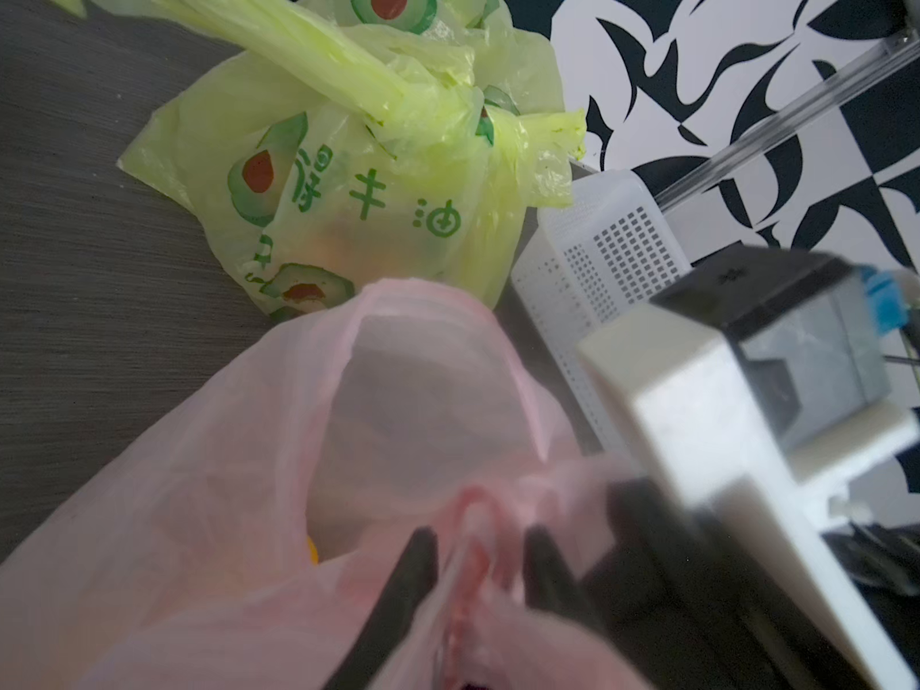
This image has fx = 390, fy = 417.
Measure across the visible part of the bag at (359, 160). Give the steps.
True span ≈ 32.6 cm
Edge pixels: (120, 160), (568, 160)
Span in pixels = 568 - 120 = 448 px
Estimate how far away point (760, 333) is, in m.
0.061
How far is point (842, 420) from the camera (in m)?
0.069
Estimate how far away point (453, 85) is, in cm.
17.4
